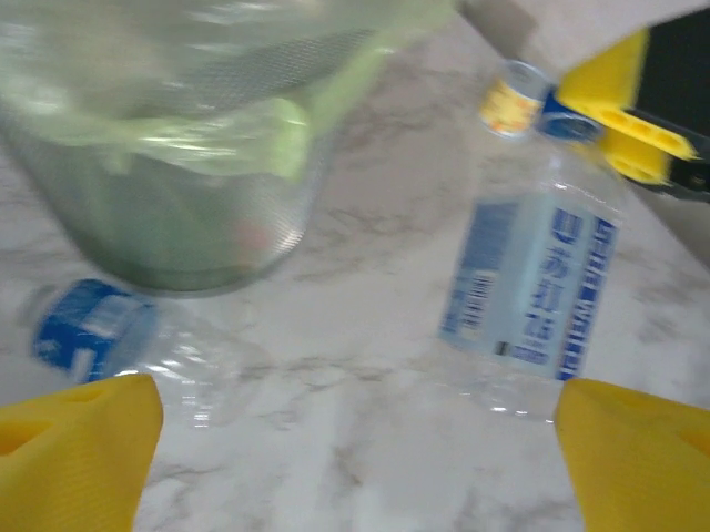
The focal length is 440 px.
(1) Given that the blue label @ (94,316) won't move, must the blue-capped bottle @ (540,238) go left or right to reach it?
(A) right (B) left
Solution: B
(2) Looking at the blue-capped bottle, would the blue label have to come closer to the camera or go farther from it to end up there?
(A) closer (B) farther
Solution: A
